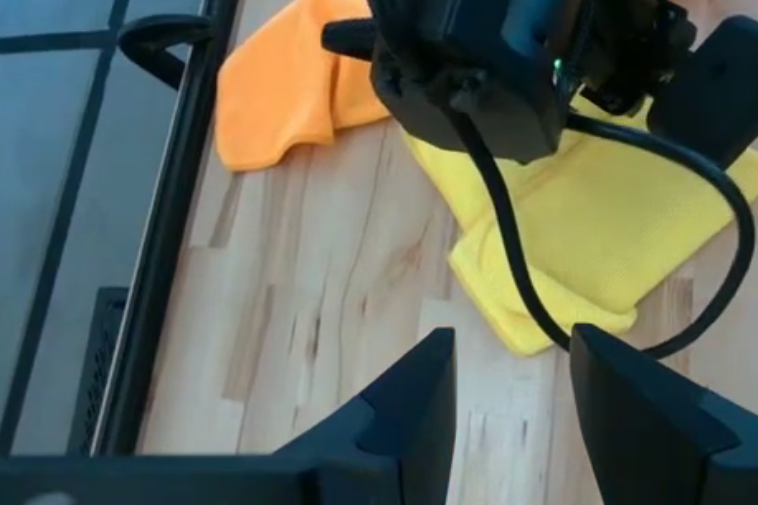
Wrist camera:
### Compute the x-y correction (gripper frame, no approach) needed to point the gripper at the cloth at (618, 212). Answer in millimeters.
It's 91 mm right and 36 mm down.

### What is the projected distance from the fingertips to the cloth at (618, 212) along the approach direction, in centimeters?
Around 23.9 cm forward.

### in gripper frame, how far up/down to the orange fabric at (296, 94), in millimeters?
You'd move 32 mm up.

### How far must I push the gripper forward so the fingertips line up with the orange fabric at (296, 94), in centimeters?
Around 33.9 cm forward.

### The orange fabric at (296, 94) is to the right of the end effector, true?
no

